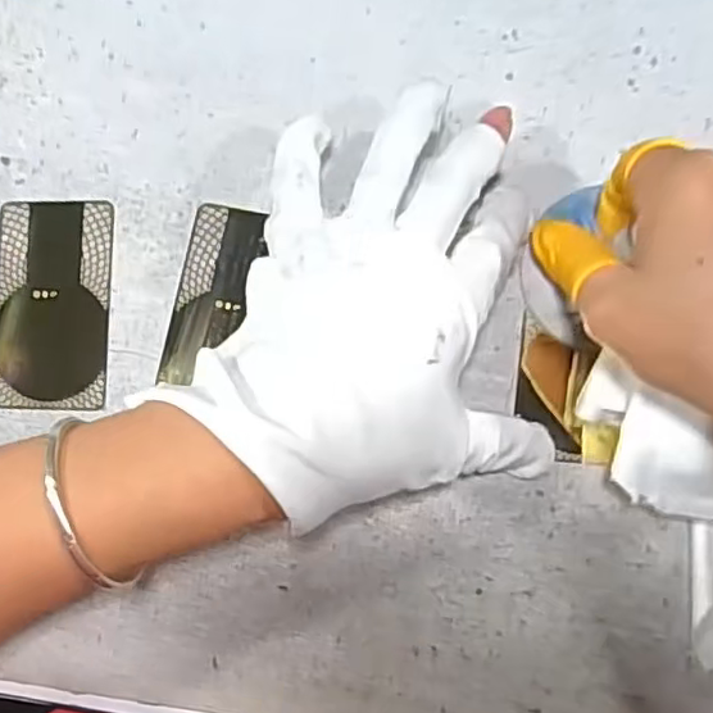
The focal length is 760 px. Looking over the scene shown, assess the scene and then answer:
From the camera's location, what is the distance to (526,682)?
0.939 feet

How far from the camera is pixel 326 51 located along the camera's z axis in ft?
1.089

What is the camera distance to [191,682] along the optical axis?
27.9 cm

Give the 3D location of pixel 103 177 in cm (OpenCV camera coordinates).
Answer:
(-10.7, -7.2, 31.6)

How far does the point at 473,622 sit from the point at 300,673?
6.8cm

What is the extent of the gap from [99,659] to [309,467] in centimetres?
13.0

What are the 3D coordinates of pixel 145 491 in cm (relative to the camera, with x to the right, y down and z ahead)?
(-6.4, 4.1, 21.9)

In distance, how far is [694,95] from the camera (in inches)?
13.23

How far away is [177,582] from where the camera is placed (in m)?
0.285

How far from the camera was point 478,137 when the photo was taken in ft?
0.976

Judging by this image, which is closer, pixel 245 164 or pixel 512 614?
pixel 512 614

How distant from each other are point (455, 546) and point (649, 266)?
114mm

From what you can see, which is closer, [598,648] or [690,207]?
[690,207]

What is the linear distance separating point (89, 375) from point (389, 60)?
17.1 centimetres

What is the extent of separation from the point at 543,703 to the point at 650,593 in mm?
56

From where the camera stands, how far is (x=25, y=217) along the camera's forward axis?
31.1cm

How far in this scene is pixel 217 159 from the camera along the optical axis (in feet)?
1.052

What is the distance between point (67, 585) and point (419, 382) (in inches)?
5.15

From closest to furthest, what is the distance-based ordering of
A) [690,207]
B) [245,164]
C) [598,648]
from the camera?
[690,207] → [598,648] → [245,164]

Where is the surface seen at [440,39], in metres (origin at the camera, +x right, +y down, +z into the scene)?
(0.027, -0.119, 0.335)

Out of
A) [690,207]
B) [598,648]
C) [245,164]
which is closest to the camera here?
[690,207]

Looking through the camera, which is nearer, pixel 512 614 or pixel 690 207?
pixel 690 207

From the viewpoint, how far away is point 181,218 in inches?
12.38
